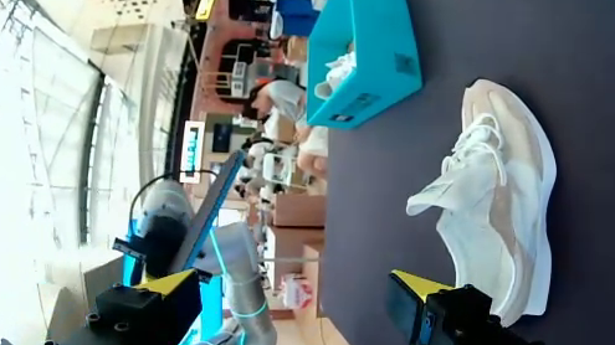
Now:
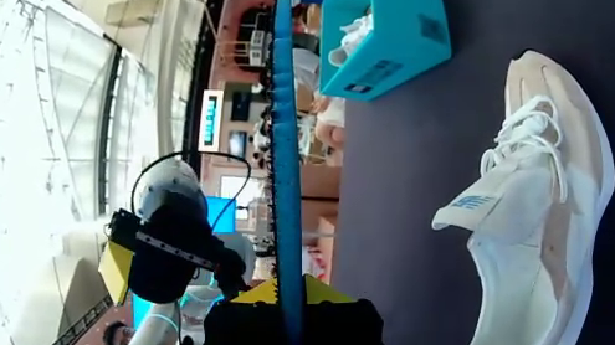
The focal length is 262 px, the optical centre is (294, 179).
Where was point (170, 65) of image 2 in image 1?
[152, 95]
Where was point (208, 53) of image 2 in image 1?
[190, 84]
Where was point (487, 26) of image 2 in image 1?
[451, 60]
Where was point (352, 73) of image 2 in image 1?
[336, 105]
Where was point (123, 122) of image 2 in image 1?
[105, 150]
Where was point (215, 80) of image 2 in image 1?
[197, 111]
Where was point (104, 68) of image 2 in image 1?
[88, 95]
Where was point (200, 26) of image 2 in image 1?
[183, 56]
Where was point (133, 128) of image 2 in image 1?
[115, 157]
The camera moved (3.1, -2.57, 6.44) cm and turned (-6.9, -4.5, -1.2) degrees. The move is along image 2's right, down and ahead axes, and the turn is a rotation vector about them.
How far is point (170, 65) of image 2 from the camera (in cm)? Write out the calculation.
Match in image 1: (152, 95)
Lens distortion: too large to triangulate
Depth by eye ≈ 562.9 cm
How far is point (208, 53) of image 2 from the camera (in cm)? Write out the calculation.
Match in image 1: (190, 84)
Lens distortion: too large to triangulate
Depth by eye ≈ 673.4 cm
